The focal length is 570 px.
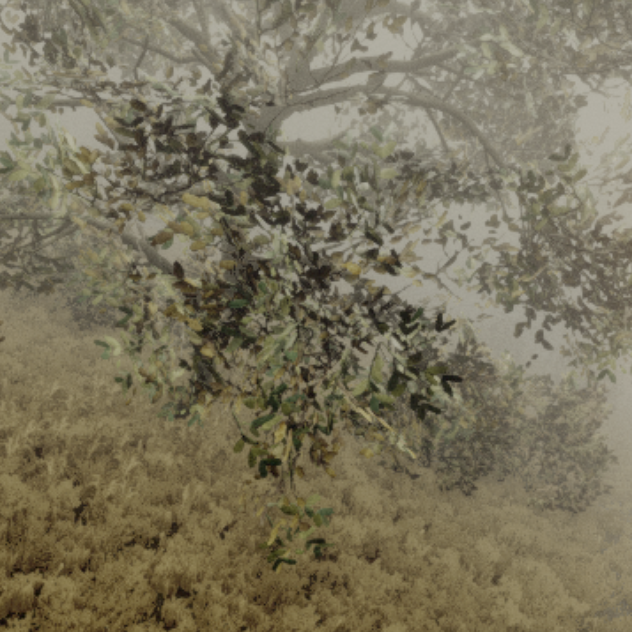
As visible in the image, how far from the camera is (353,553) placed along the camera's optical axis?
9103 mm

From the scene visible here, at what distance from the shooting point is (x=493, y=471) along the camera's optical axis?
600 inches

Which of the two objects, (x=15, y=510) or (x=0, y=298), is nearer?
(x=15, y=510)

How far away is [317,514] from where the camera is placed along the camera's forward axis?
6159mm

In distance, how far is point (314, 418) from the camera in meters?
5.97

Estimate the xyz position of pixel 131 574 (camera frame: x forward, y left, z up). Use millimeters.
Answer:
(6800, 2102, -3058)

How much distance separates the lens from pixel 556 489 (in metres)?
13.8

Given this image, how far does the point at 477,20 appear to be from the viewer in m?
11.6

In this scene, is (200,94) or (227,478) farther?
(227,478)

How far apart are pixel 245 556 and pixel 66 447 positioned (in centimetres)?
361

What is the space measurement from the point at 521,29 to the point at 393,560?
8.17 m

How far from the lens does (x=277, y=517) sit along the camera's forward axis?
31.9ft

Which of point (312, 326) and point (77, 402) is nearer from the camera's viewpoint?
point (312, 326)

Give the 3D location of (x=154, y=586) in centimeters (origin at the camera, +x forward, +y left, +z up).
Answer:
(744, 202, -353)

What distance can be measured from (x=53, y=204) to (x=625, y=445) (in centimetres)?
2744

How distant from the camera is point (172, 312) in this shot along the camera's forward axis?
612 cm

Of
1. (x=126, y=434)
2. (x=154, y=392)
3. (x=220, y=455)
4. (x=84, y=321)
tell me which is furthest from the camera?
(x=84, y=321)

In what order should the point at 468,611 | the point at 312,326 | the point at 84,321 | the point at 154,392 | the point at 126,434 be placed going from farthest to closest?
the point at 84,321 → the point at 126,434 → the point at 468,611 → the point at 154,392 → the point at 312,326

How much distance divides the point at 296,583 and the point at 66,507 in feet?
11.0

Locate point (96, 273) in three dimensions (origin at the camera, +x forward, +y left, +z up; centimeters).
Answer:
(863, 302, 54)

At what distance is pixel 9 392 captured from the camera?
34.4 feet

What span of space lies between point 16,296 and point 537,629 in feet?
45.8

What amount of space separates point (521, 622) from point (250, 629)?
4624 millimetres
